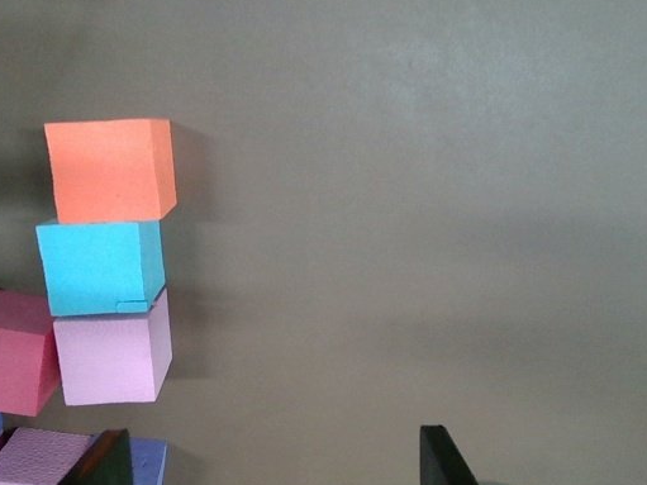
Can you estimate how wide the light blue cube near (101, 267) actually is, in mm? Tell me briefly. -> Close to 75 millimeters.
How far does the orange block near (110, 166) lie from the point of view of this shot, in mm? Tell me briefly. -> Roughly 287 millimeters from the viewpoint.
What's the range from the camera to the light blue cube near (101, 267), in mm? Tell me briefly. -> Its depth is about 302 millimeters.
